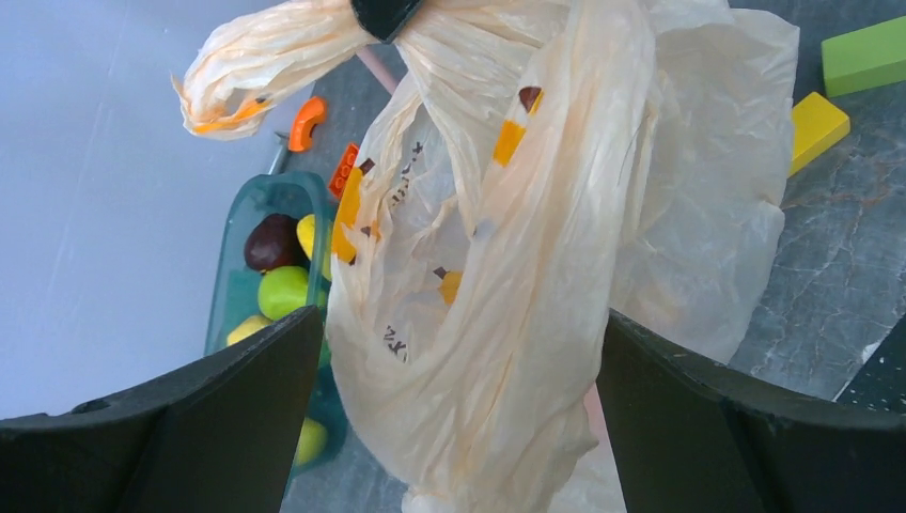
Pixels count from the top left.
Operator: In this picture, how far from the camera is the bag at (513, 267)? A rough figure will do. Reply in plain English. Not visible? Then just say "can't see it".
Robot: Roughly 5 inches from the viewpoint.
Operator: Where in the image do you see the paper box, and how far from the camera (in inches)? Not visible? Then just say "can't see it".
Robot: can't see it
